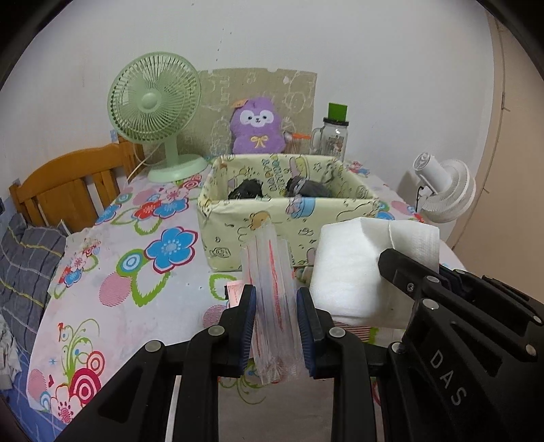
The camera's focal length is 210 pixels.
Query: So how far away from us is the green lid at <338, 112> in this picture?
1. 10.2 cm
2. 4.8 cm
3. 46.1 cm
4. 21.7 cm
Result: 3
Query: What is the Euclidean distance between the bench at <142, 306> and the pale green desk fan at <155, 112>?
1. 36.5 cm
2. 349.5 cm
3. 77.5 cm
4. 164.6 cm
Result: 1
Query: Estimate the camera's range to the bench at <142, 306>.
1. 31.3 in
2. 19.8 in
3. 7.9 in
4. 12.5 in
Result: 3
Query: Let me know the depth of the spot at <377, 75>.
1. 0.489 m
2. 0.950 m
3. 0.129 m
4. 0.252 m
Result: 1
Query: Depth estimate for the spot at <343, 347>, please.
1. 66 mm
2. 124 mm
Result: 1
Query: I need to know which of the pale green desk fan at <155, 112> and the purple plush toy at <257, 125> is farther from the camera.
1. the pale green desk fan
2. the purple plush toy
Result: 2
